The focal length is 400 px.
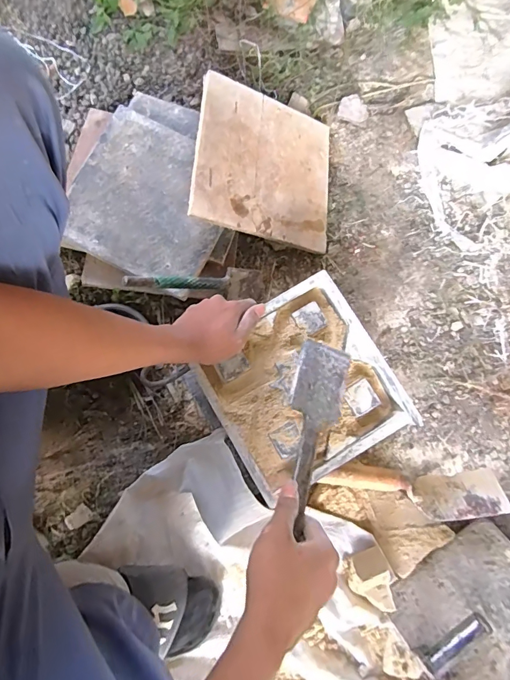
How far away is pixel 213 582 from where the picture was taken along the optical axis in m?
0.64

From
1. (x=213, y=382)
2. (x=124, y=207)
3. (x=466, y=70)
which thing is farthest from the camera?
(x=466, y=70)

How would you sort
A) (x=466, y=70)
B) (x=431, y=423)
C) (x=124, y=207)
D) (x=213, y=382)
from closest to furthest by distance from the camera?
1. (x=213, y=382)
2. (x=124, y=207)
3. (x=431, y=423)
4. (x=466, y=70)

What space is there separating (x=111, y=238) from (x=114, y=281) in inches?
2.96

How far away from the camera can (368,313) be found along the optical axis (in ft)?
2.30

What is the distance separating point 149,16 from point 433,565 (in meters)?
1.04

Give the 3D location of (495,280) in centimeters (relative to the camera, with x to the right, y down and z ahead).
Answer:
(40.8, -10.8, 72.2)

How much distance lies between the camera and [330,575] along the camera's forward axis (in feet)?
1.29

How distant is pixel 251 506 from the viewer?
542mm

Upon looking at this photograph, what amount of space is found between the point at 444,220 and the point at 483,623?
1.943 ft

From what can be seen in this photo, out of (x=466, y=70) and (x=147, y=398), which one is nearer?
(x=147, y=398)

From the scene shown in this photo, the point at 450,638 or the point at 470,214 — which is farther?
the point at 470,214

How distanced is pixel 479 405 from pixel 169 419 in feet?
1.65

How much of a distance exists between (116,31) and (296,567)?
884 mm

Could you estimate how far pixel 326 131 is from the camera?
71.1cm

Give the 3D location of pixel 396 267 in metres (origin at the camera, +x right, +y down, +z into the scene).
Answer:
(0.243, -0.131, 0.717)

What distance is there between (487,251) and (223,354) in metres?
0.52

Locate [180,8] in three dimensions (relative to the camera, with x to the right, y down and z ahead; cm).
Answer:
(-14.2, -62.5, 69.0)

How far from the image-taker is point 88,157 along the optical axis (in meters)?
0.60

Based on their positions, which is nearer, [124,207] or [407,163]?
[124,207]

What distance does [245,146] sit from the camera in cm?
61.8

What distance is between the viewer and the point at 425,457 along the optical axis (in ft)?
2.24

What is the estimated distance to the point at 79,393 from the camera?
64.2 cm
